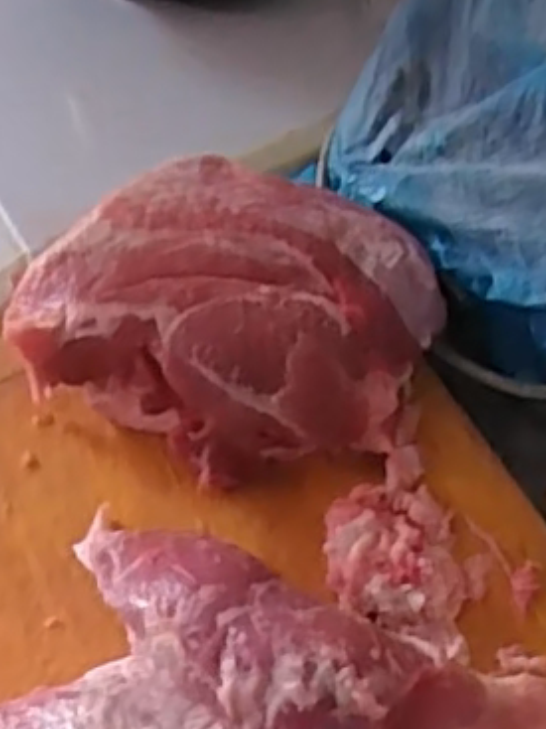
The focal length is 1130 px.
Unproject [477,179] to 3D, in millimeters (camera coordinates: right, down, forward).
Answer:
(108, -96, 601)

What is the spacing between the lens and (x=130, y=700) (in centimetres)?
45.6

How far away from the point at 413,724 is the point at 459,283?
0.834ft

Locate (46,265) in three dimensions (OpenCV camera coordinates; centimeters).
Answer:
(-11.1, -4.8, 58.7)

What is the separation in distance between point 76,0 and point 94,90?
0.226 ft

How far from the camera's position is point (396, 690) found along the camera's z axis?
42.1cm

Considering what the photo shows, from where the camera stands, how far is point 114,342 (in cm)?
56.0

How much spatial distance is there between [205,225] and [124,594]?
0.668 feet

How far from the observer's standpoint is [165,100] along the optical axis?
90.1 centimetres

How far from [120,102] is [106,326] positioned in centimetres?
39.1

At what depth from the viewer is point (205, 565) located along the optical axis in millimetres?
474

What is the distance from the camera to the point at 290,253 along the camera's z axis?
58.2 centimetres

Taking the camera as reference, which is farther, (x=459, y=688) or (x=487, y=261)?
(x=487, y=261)

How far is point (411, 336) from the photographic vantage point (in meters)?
0.56

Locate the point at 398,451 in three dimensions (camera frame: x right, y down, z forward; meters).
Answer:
(0.063, 0.044, 0.565)

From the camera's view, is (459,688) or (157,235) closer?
(459,688)

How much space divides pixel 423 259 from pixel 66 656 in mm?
266

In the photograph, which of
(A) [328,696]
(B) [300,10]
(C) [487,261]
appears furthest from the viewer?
(B) [300,10]

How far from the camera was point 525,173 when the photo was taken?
1.918 ft

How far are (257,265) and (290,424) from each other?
0.278ft

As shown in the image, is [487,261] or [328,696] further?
[487,261]

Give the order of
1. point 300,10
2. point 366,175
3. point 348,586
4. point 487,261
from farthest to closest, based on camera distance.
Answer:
1. point 300,10
2. point 366,175
3. point 487,261
4. point 348,586

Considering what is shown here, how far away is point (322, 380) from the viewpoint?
54.4cm
